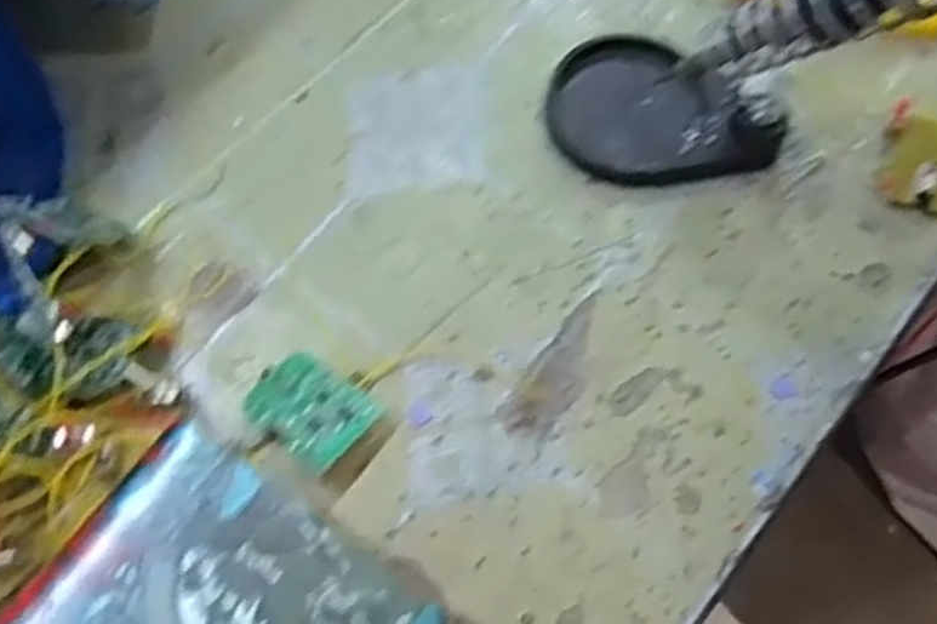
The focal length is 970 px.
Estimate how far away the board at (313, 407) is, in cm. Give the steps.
Edge pixels: (262, 371), (364, 443)
True size ≈ 4.5 cm
Size in the image = √((364 − 262)² + (443 − 371)²) = 125 px
Depth = focal length × true size ÷ size in the image = 970 × 4.5 ÷ 125 = 34.9 cm
